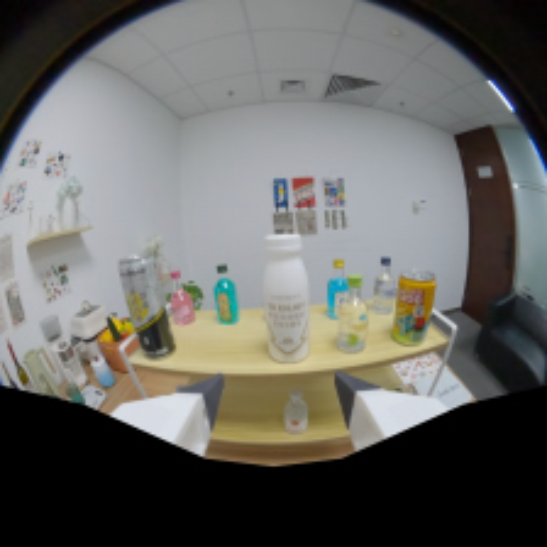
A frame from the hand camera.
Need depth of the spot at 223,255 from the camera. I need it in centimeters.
It's about 208.5 cm away.

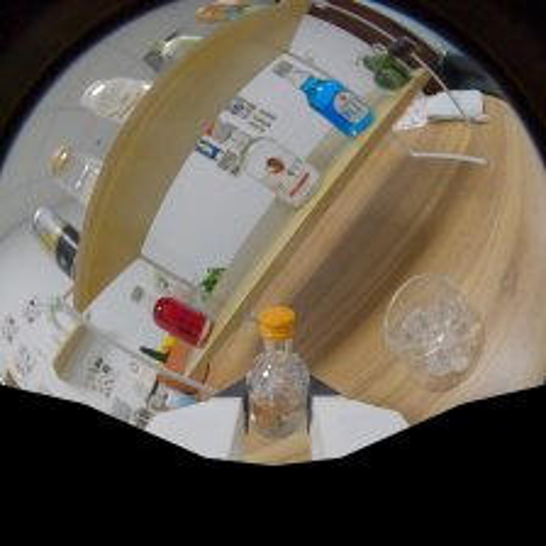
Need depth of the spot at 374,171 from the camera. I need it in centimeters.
It's about 42.0 cm away.

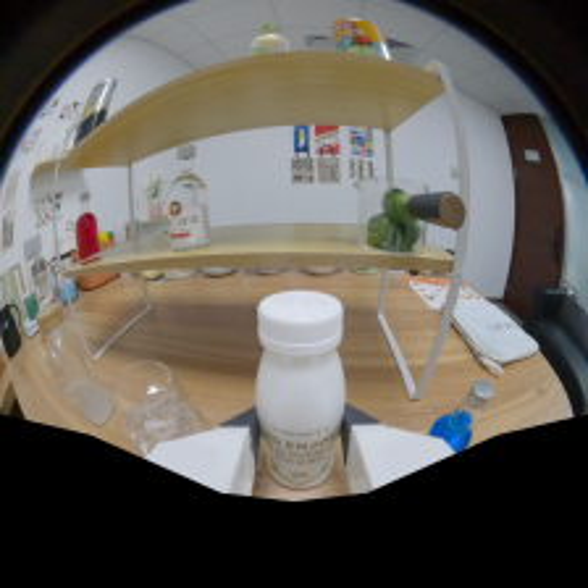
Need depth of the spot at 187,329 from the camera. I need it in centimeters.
It's about 36.5 cm away.

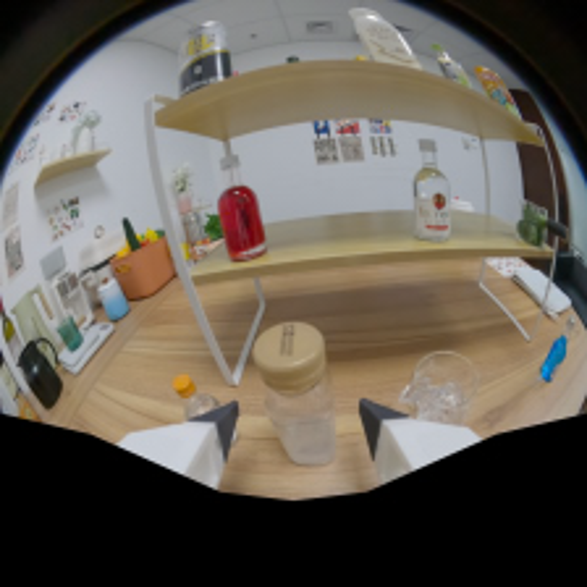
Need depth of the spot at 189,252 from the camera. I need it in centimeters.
It's about 64.4 cm away.

